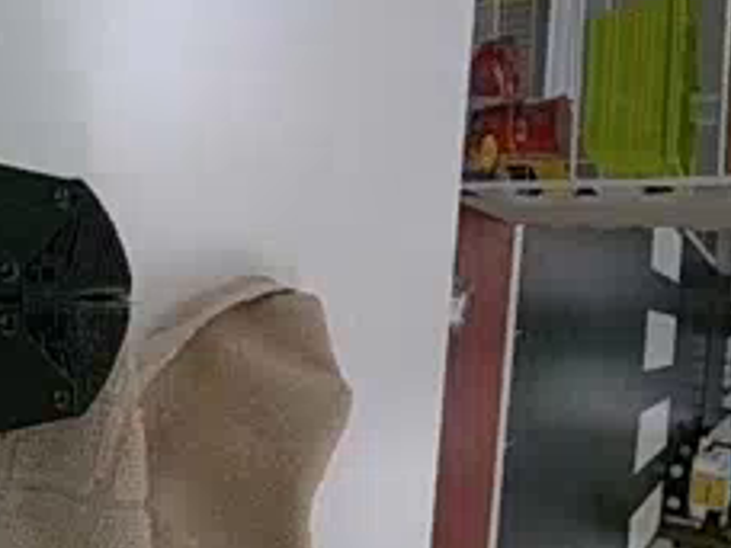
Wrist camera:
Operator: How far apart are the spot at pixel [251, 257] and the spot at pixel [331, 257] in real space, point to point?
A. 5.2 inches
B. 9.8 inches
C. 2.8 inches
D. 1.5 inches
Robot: C.
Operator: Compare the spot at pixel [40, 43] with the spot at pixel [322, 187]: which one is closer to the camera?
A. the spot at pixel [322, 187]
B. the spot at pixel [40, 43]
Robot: B.
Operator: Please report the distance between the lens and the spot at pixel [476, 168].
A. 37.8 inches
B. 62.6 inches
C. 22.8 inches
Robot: B.
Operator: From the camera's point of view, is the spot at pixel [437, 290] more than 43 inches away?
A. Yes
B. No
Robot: B.
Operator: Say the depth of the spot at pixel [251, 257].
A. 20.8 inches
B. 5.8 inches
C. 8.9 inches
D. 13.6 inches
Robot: D.
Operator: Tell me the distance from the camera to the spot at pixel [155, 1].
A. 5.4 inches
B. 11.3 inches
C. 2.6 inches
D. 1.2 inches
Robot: B.
